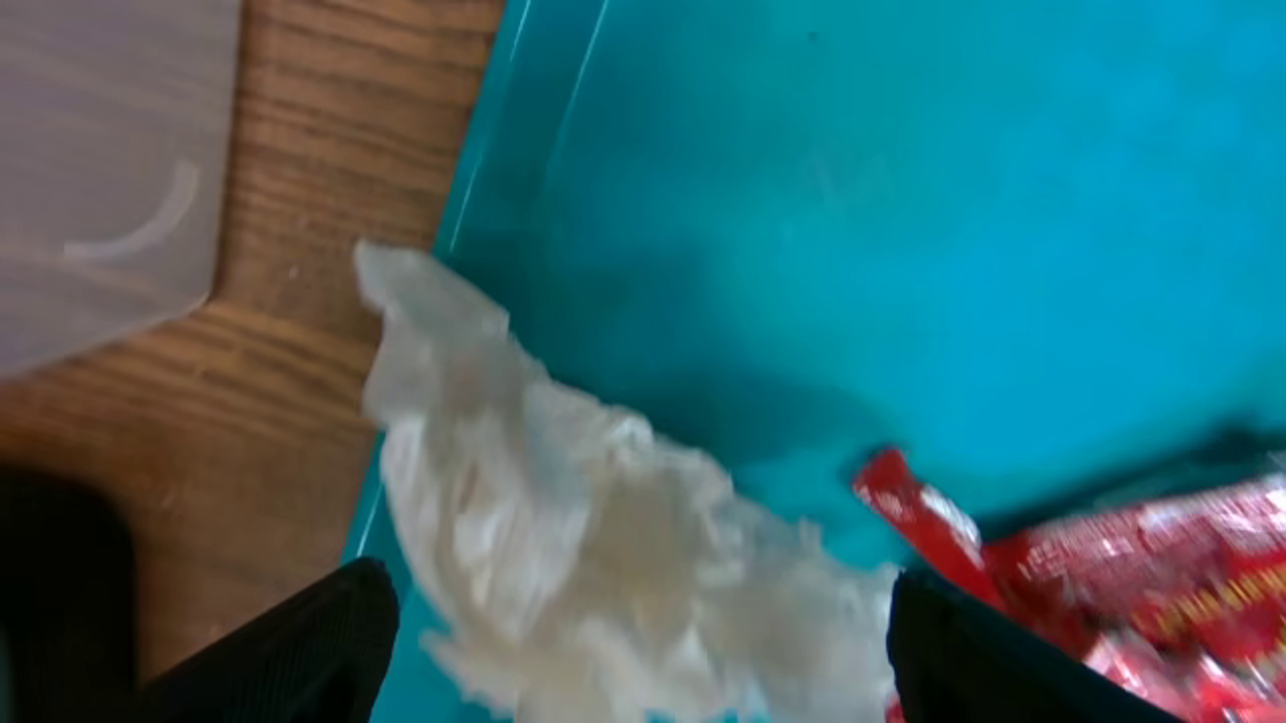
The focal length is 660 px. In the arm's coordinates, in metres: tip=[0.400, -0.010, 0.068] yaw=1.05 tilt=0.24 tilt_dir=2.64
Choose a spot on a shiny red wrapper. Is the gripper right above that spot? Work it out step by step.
Shiny red wrapper: at (1146, 583)
Spot straight below the gripper: (643, 482)
Error right in the picture ≈ 0.128 m
Error up in the picture ≈ -0.034 m
Picture right, in the arm's axes = (cos(yaw), sin(yaw)) = (cos(1.05), sin(1.05)) = (0.498, 0.867)
Picture up, in the arm's axes = (-sin(yaw), cos(yaw)) = (-0.867, 0.498)
Move = error right × picture right + error up × picture up = 0.128 × (0.498, 0.867) + (-0.034) × (-0.867, 0.498) = (0.093, 0.094) m
New position = tip + move = (0.400, -0.010) + (0.093, 0.094) = (0.493, 0.084) m
Distance to move = √(0.093² + 0.094²) = 0.132 m
Lined up (within 0.02 m)? 0.132 ≥ 0.02, so no
